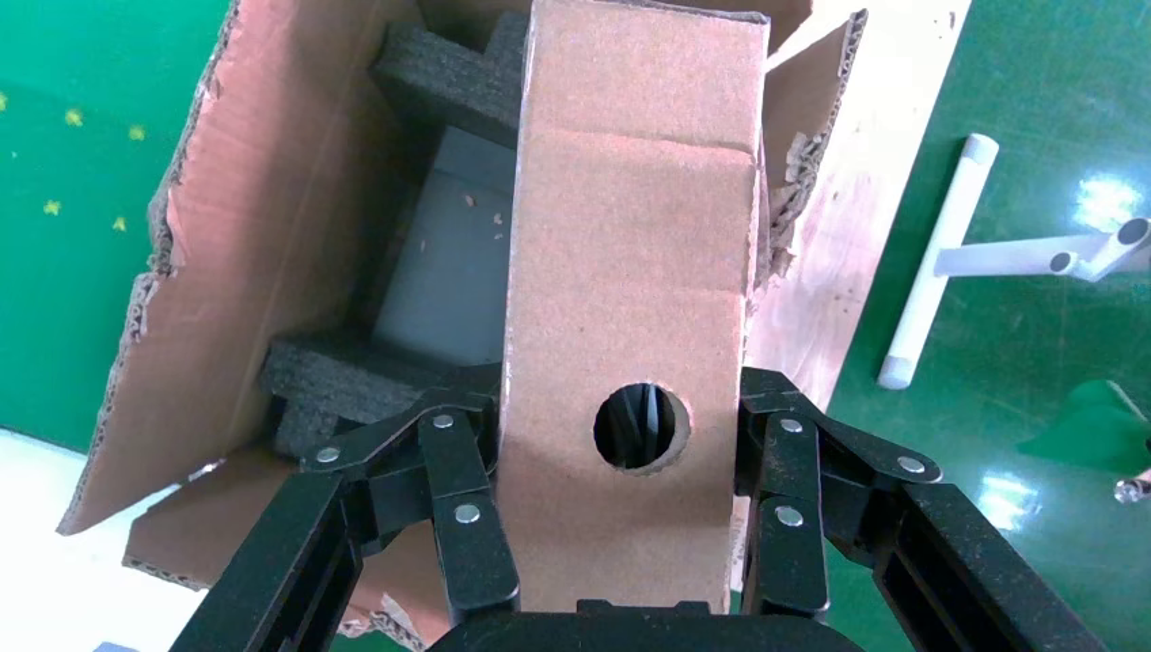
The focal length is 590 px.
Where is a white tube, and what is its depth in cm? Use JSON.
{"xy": [980, 148], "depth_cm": 110.6}
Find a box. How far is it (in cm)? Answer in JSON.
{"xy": [289, 170], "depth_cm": 38.0}
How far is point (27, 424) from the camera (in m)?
0.504
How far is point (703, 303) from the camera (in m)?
0.123
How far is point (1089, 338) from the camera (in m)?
1.292
